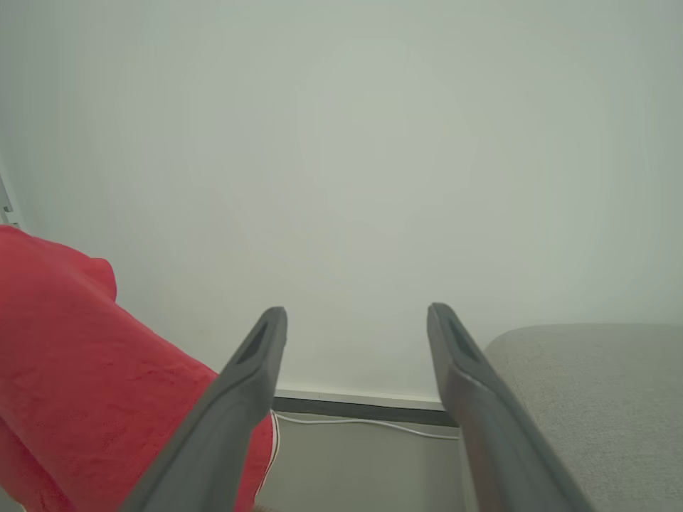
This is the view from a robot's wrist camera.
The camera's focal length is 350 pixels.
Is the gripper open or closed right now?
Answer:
Open
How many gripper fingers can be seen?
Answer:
Two
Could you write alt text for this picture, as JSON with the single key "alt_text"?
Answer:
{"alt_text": "Two grey gripper fingers in front of a plain pale wall, with red fabric on the left and a grey upholstered surface on the right."}
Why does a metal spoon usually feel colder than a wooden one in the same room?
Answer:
Metal conducts heat away from your hand faster than wood does.
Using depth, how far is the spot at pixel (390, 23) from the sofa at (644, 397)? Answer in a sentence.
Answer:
Taking depth into account, the spot at pixel (390, 23) and the sofa at (644, 397) are 21.6 in apart.
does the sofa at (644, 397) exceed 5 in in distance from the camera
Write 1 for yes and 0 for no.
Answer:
1
